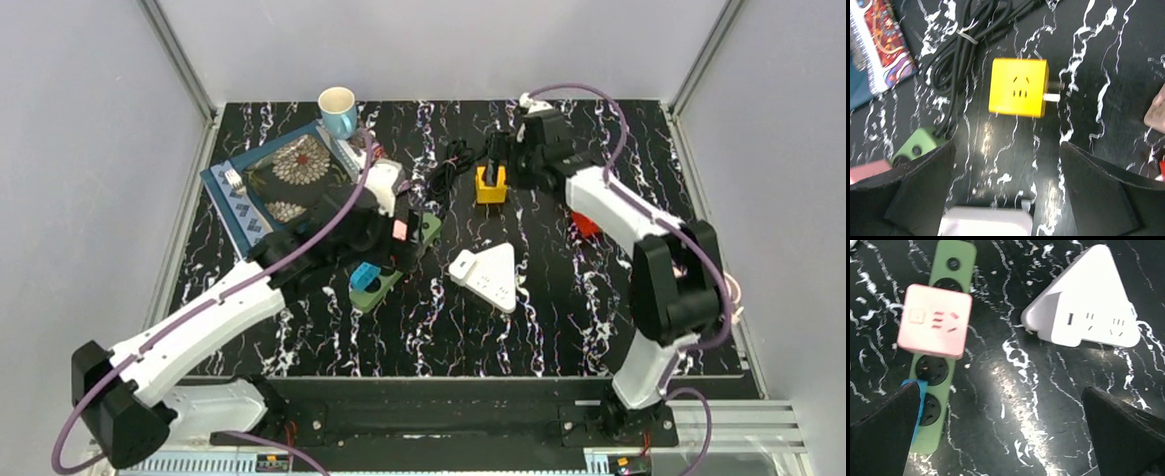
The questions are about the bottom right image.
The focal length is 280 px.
[request] Give me the range from the camera to the green power strip located at 933,377.
[reply] 310 mm
[request] In this image, which is closer: the spot at pixel 1143,352 or the pink cube plug located at 935,320?
[reply] the pink cube plug located at 935,320
[request] Camera-to-spot at pixel 1069,404 range?
[reply] 366 mm
[request] From the camera, how far is the spot at pixel 1044,284?
[reply] 371 mm
